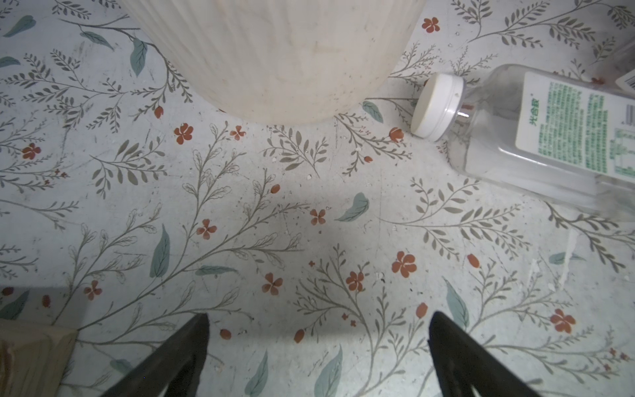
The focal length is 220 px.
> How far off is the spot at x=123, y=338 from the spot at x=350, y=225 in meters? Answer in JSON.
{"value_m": 0.171}
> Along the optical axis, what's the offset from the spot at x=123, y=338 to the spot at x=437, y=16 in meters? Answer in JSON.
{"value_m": 0.053}
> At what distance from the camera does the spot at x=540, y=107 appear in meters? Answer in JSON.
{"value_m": 0.135}
